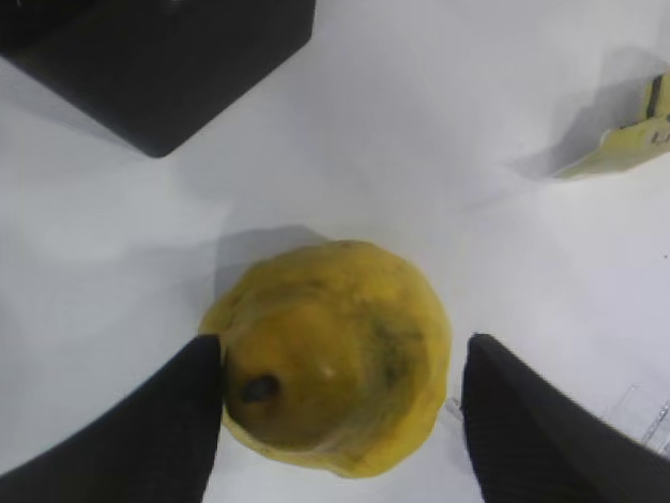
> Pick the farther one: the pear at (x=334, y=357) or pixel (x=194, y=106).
Pixel (x=194, y=106)
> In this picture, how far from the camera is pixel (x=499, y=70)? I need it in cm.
Around 19.4 cm
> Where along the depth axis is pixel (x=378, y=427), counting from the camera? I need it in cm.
Around 12.5 cm
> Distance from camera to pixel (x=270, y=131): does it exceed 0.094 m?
Yes
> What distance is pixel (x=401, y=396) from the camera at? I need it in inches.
Around 5.0 in
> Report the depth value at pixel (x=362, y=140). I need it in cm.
Around 18.8 cm
